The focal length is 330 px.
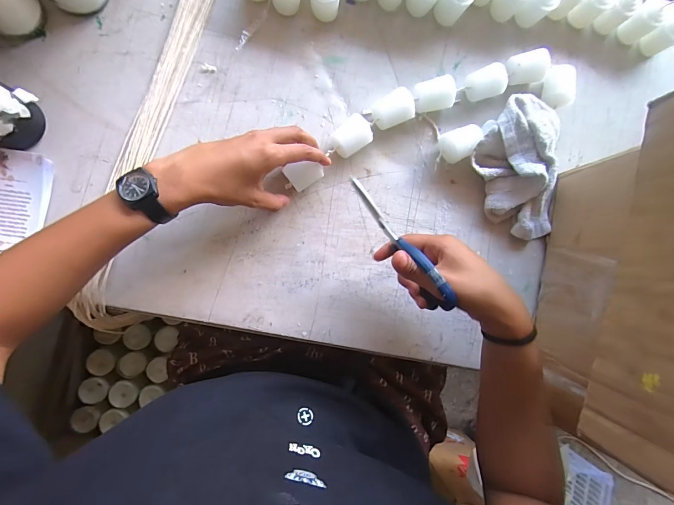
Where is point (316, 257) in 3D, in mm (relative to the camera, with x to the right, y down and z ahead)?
(-26, 6, 416)

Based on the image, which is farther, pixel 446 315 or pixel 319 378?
pixel 319 378

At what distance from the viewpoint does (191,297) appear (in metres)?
0.392

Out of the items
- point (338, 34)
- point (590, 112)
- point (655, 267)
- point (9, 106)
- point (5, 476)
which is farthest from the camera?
point (590, 112)

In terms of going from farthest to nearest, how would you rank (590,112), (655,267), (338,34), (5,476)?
(590,112) > (338,34) > (655,267) > (5,476)

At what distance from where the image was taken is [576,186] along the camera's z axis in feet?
1.390

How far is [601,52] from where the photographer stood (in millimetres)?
493

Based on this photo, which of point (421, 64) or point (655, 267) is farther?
point (421, 64)

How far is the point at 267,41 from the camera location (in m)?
0.420

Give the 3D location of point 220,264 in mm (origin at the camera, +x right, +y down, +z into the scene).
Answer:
(-140, 14, 400)

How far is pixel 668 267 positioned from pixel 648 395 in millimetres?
95

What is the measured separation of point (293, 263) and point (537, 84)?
41.9cm

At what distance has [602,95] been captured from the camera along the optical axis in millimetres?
482

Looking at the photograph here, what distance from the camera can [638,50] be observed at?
492 mm

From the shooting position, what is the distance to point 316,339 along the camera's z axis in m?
0.408

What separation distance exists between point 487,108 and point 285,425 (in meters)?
0.469

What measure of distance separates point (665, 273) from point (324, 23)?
44.5 cm

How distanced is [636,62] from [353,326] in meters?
0.574

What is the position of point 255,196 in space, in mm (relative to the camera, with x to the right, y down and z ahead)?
(-84, -58, 344)

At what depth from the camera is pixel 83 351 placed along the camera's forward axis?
871 millimetres

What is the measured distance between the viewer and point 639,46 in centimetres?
48.7

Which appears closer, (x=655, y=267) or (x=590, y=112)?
(x=655, y=267)

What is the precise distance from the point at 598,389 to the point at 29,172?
0.601 m
